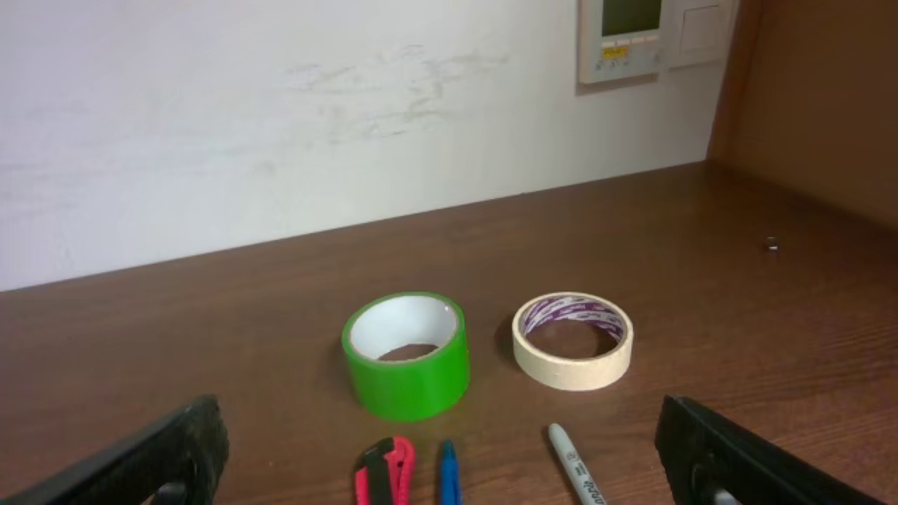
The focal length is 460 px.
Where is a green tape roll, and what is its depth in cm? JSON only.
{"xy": [407, 390], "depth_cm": 30.6}
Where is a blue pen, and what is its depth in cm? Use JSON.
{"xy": [451, 486], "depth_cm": 26.2}
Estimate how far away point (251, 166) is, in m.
0.566
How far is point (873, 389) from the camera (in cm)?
30.0
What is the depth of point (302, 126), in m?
0.558
